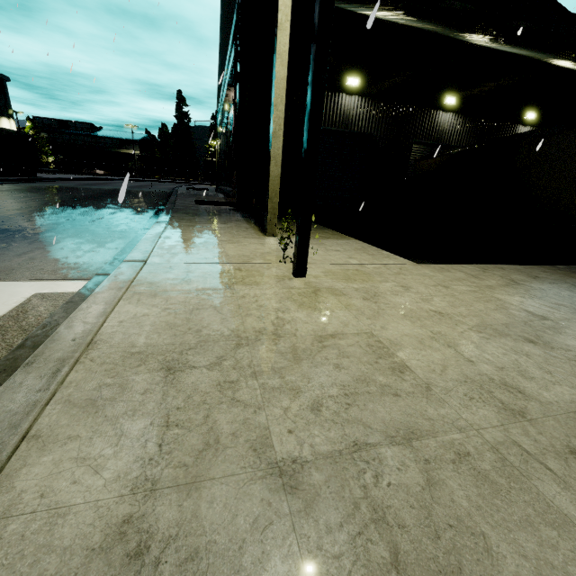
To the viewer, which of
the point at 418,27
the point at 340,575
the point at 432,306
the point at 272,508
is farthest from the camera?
the point at 418,27

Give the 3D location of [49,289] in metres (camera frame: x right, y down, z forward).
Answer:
(-3.24, 0.02, 3.91)

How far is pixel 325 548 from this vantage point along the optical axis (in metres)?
1.14

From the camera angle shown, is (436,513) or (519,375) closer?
(436,513)

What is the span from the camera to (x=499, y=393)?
2.13 meters

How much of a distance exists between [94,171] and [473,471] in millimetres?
82607

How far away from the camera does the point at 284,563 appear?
108cm

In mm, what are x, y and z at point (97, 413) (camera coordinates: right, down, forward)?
(-1106, 729, 1673)

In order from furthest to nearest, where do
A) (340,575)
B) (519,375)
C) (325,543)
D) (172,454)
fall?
(519,375), (172,454), (325,543), (340,575)

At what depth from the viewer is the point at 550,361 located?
8.64 feet

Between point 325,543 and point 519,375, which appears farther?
point 519,375

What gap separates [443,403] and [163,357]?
2.06 meters

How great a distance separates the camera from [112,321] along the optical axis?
8.81ft

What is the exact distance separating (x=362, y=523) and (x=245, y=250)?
497 cm

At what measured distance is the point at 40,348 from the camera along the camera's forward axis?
7.12ft

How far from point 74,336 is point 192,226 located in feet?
19.8

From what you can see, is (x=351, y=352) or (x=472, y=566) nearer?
(x=472, y=566)

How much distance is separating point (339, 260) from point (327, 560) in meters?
4.82

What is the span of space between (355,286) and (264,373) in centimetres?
245

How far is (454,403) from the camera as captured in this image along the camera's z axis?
78.5 inches

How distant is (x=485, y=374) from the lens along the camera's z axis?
2.35 meters

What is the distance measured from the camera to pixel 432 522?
4.13 feet

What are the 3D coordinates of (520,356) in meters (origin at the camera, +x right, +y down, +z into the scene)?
(2.16, 0.64, 2.67)
